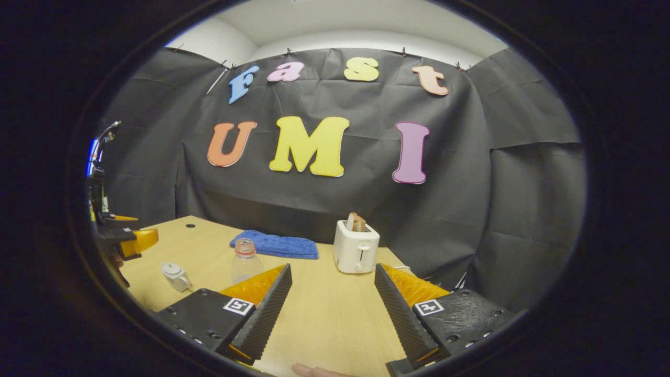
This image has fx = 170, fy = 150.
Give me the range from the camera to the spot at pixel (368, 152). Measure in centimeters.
approximately 72.3 cm
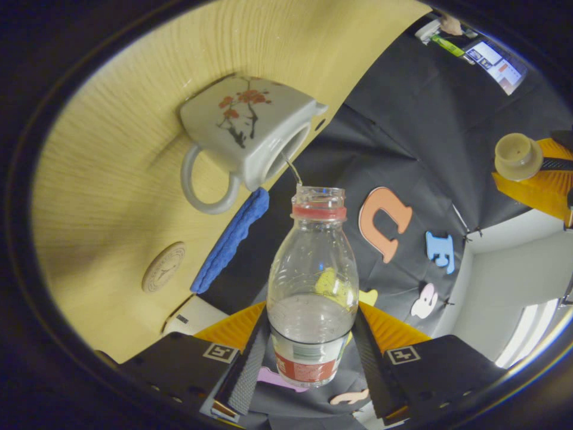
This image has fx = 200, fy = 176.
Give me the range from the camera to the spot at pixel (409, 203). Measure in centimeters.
approximately 87.1 cm
